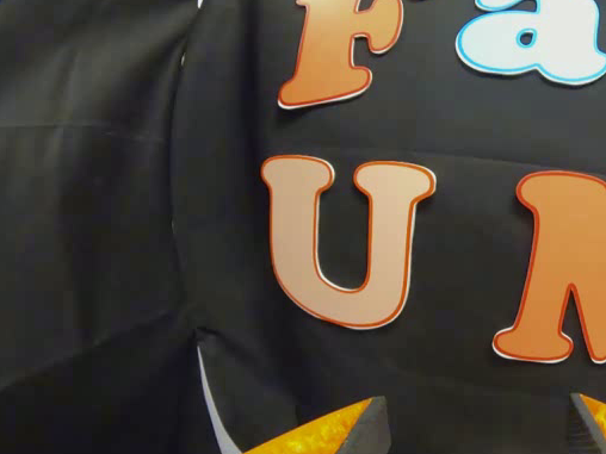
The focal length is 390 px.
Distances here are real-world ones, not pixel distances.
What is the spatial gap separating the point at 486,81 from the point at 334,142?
0.262 m

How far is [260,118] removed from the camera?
0.719 m

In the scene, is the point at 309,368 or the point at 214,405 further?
the point at 214,405

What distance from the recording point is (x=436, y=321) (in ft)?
1.750

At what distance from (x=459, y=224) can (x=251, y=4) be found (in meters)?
0.740

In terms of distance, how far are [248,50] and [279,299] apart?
1.936 ft

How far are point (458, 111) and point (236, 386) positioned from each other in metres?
0.812

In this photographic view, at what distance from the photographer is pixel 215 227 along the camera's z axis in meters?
0.797

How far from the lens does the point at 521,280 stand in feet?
1.483

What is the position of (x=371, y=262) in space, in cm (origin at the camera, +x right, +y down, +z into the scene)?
(10.7, 6.4, 58.9)

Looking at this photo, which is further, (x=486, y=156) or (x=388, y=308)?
(x=388, y=308)

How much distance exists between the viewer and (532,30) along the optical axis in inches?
16.69

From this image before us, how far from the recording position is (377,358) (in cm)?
60.7

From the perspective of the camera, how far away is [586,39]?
0.379m

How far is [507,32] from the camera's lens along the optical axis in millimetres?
445

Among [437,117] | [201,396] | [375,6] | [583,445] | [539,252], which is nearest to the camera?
[583,445]

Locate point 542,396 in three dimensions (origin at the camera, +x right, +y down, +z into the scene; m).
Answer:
(0.339, 0.302, 0.442)

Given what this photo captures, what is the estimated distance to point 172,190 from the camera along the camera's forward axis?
2.616ft

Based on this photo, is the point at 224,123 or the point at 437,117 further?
the point at 224,123

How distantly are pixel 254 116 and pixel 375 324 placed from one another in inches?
19.56

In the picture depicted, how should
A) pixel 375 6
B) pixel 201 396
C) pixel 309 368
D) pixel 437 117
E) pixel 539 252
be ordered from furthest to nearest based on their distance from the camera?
pixel 201 396 > pixel 309 368 > pixel 375 6 > pixel 437 117 > pixel 539 252

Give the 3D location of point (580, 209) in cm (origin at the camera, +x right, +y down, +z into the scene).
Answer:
(35.4, -3.2, 39.8)

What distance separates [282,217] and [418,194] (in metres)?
0.266
